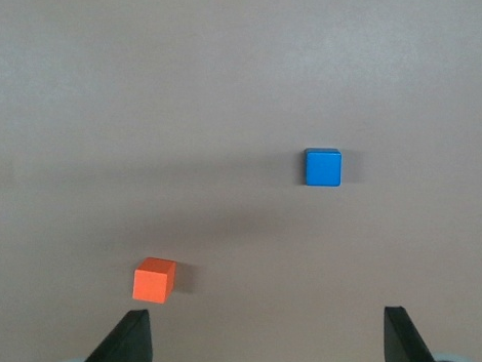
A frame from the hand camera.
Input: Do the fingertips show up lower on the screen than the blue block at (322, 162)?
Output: Yes.
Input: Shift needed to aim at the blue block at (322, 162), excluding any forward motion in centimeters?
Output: I'd say 5.6 cm to the right and 2.3 cm up.
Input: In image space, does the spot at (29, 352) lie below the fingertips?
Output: Yes.
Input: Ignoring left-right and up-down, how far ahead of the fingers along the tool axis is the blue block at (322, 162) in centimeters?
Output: Around 41.0 cm to go.
